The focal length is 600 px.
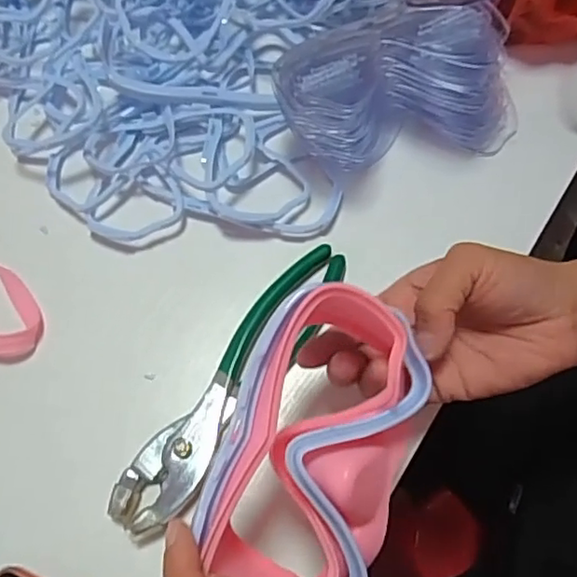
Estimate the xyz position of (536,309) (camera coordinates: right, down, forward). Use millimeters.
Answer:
(121, 10, 294)

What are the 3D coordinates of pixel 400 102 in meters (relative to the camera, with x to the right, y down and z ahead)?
(0.077, -0.129, 0.417)

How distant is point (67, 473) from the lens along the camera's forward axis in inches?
13.67

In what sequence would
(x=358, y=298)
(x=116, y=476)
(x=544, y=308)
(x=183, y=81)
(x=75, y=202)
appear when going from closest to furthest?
1. (x=358, y=298)
2. (x=544, y=308)
3. (x=116, y=476)
4. (x=75, y=202)
5. (x=183, y=81)

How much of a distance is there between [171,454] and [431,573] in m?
0.37

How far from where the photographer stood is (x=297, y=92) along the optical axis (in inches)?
14.33

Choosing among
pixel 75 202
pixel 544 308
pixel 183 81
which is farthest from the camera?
pixel 183 81

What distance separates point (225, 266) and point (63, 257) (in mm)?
109

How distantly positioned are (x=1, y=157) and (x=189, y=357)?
215 millimetres

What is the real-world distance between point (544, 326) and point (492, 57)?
18.8cm

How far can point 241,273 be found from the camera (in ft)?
1.29

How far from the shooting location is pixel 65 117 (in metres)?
0.43

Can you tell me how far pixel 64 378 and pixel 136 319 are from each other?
5.6 centimetres

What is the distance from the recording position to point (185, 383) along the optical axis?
0.36 meters

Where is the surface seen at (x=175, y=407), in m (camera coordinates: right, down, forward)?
(-0.066, 0.070, 0.355)

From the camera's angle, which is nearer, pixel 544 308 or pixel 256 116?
pixel 544 308

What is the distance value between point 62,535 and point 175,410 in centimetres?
8.9

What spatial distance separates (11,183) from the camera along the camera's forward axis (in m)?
0.44

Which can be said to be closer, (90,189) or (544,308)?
(544,308)

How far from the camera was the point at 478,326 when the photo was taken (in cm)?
30.8

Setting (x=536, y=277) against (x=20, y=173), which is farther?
(x=20, y=173)

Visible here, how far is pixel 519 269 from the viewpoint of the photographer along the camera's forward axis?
0.976 feet

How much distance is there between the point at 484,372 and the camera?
30.4cm
